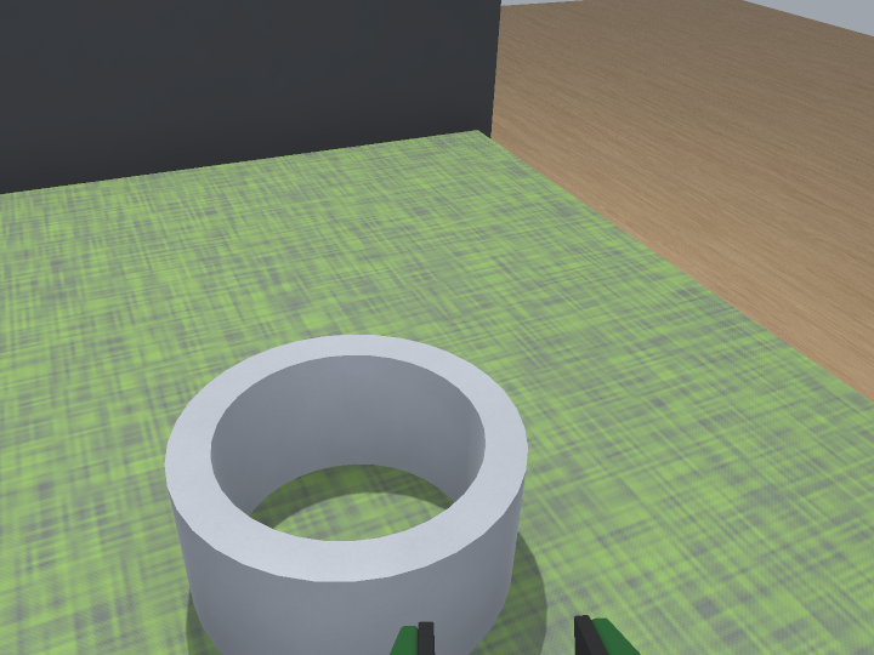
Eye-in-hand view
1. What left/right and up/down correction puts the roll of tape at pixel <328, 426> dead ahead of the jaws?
left by 4.4 centimeters, up by 0.5 centimeters
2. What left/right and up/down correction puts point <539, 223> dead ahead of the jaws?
right by 5.4 centimeters, up by 8.8 centimeters
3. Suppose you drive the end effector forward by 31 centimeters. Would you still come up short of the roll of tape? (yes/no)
no
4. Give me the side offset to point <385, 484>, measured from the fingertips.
left by 2.5 centimeters
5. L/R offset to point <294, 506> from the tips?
left by 5.5 centimeters
